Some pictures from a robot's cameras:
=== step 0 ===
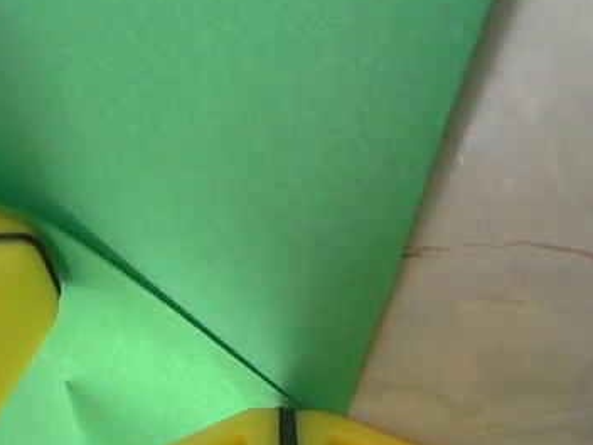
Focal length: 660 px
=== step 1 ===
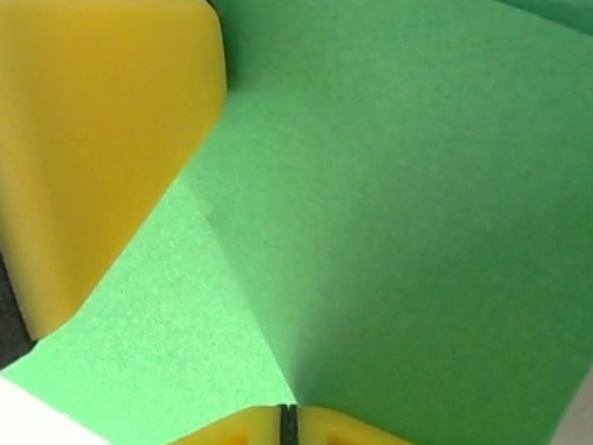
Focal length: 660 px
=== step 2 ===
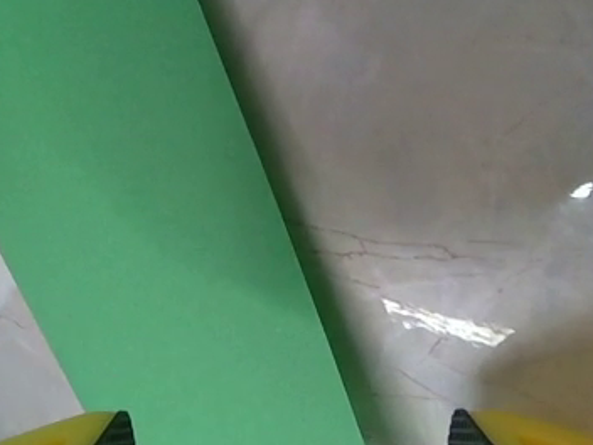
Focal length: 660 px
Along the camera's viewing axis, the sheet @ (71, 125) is 11.6 cm out.
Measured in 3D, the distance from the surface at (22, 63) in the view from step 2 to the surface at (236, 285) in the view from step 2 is 5.5 cm.
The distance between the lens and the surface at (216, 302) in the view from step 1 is 10.3 cm.
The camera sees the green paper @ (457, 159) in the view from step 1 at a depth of 7.3 cm.
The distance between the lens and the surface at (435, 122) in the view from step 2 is 7.4 cm.
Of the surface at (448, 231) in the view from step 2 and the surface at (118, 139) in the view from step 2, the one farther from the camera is the surface at (118, 139) in the view from step 2.
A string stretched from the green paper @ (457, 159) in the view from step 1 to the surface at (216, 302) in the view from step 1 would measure 4.7 cm.
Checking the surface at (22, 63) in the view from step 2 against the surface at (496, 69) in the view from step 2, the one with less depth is the surface at (496, 69) in the view from step 2.
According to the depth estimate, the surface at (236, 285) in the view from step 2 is 11.5 cm from the camera.
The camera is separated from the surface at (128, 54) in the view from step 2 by 9.7 cm.
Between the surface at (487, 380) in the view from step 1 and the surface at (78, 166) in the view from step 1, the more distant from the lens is the surface at (487, 380) in the view from step 1.
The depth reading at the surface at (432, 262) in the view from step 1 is 8.0 cm.
